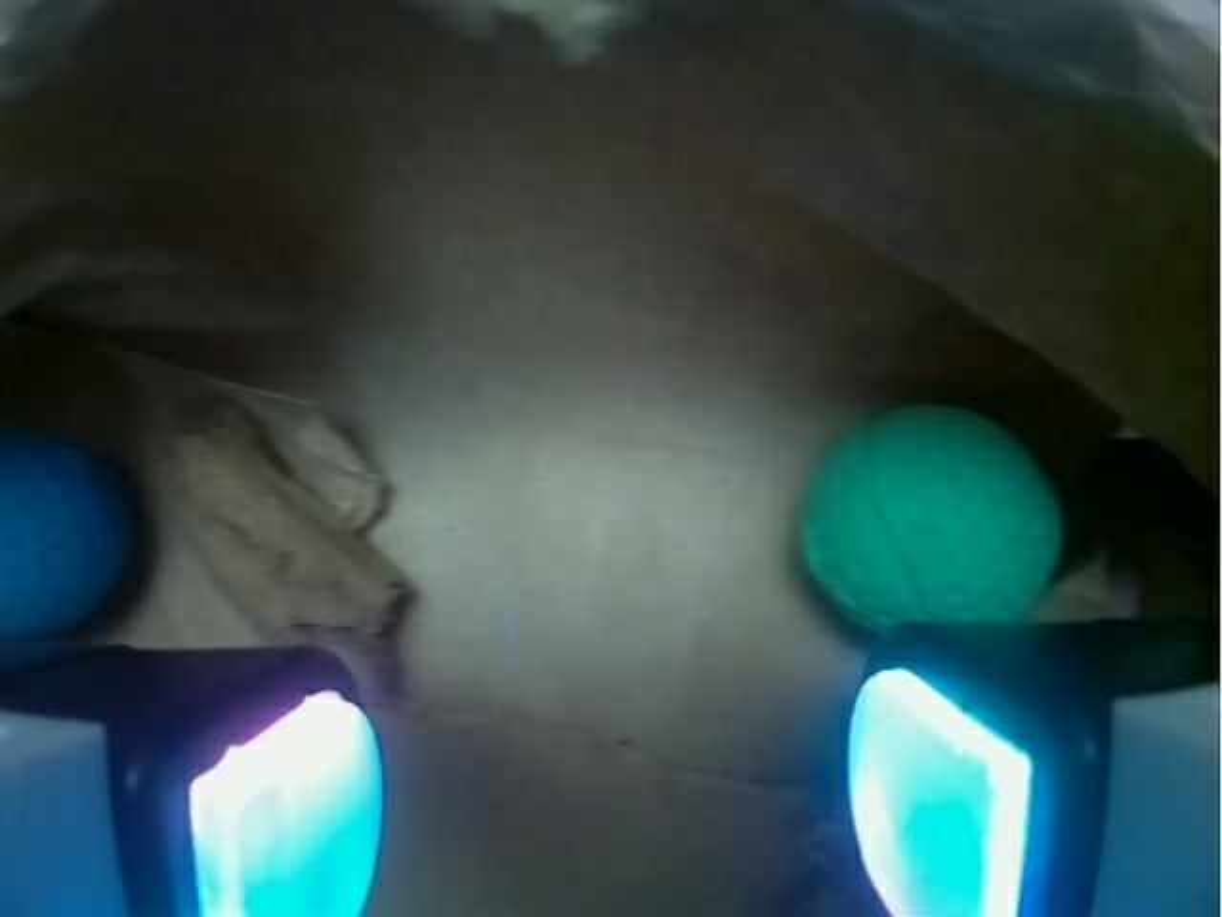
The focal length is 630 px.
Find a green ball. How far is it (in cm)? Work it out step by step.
Position in the image: (930, 518)
Opposite edges: (796, 523), (1063, 508)
Size in pixels = √((1063 - 796)² + (523 - 508)²) = 267 px
True size ≈ 4.1 cm
Depth = focal length · true size / size in pixels = 630 · 4.1 / 267 = 9.7 cm
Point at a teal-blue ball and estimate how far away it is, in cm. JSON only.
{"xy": [56, 537], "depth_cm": 10.5}
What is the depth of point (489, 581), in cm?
12.9
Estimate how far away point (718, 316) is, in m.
0.122
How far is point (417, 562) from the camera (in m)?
0.130
